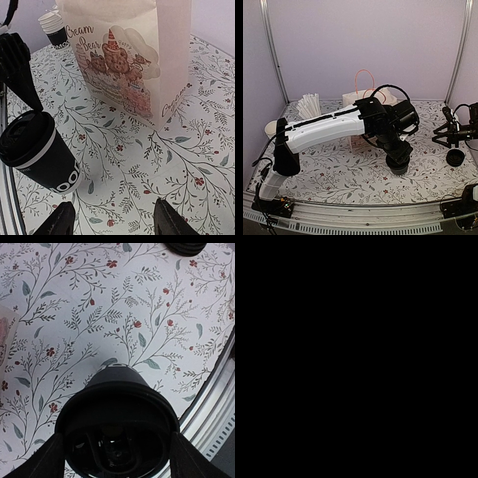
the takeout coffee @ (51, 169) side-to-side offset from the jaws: 8 cm to the left
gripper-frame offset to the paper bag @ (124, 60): 2 cm to the right; 6 cm up; 21 cm forward
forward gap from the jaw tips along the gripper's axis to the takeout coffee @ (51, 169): 10 cm
